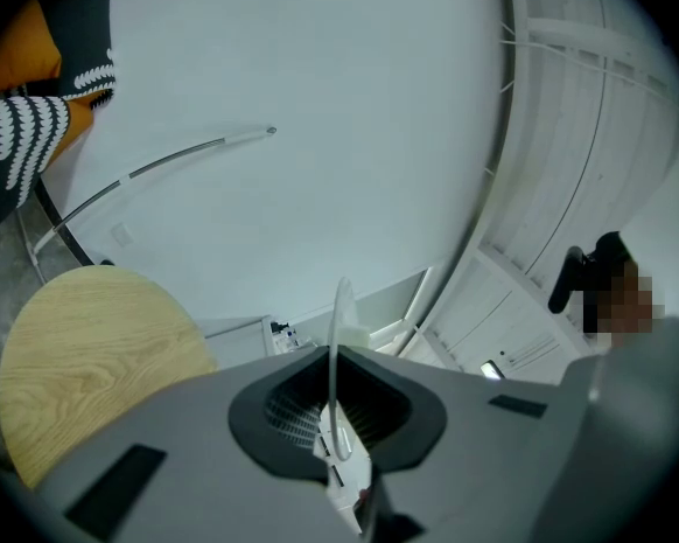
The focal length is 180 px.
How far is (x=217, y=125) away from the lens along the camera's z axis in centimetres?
39.1

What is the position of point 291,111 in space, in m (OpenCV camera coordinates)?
(-0.165, -0.549, 0.458)

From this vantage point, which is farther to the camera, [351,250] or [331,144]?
[351,250]

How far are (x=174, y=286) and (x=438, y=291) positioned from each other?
2670 millimetres

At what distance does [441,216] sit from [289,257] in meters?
1.13

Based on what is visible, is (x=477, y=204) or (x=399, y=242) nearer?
(x=399, y=242)

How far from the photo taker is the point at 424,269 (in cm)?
160.5

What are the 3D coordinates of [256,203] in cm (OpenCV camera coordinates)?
(-33.3, -26.9, 63.1)

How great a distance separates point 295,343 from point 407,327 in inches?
81.95

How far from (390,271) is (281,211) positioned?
3.145 ft

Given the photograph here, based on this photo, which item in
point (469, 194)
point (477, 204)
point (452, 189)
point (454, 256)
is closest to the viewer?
point (452, 189)

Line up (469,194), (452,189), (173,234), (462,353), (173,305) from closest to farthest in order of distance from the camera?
(173,305), (173,234), (452,189), (469,194), (462,353)

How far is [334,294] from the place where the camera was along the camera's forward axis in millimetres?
1254

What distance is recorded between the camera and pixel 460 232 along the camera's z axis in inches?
58.34

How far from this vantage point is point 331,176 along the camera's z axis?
2.257ft

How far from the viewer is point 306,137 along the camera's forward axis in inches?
21.23

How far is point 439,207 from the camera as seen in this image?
110.5 cm

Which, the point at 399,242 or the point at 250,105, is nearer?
the point at 250,105

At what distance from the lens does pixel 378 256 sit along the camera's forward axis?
1178 mm

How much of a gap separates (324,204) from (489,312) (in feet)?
6.79

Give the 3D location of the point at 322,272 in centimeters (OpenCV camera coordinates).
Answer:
(-10.2, 0.8, 105.5)

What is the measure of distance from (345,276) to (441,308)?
1906 mm

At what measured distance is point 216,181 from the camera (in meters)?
0.51
